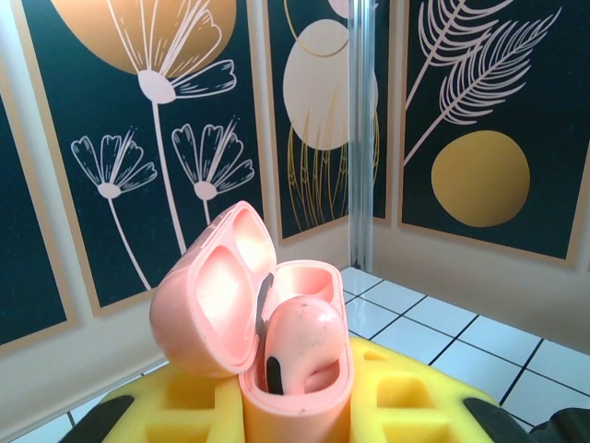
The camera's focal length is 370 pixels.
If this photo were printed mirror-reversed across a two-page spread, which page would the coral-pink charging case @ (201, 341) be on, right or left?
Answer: Right
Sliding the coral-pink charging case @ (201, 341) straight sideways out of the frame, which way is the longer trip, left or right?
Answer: Right
